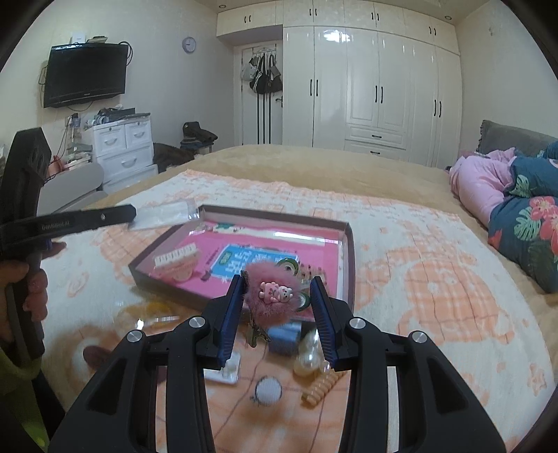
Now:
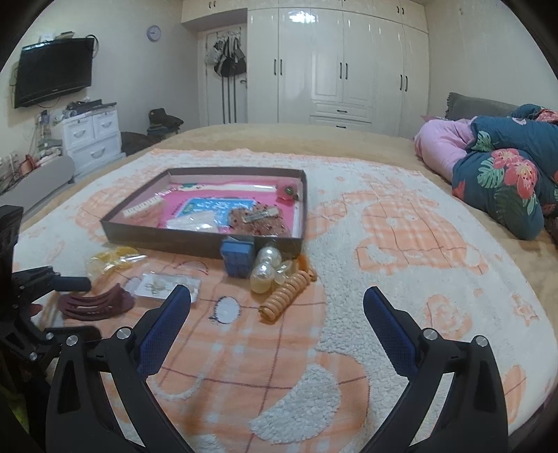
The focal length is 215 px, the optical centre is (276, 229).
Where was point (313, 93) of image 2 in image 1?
[348, 116]
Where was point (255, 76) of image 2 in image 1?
[290, 95]
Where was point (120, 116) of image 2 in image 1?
[153, 127]
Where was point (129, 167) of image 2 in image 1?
[160, 190]
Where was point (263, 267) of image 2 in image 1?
[310, 356]
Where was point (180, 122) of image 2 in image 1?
[215, 138]
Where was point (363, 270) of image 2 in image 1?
hidden
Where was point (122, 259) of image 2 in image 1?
[155, 318]
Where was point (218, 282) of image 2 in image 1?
[259, 359]
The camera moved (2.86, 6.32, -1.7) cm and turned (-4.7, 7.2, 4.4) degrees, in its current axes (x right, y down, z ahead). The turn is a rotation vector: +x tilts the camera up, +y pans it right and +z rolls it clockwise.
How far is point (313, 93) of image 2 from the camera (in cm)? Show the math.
Same point in image 1: (348, 116)
Lens distortion: too large to triangulate
Depth by eye ≈ 220.1 cm
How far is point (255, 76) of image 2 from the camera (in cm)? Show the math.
Same point in image 1: (290, 95)
Lens distortion: too large to triangulate
Depth by eye ≈ 217.2 cm
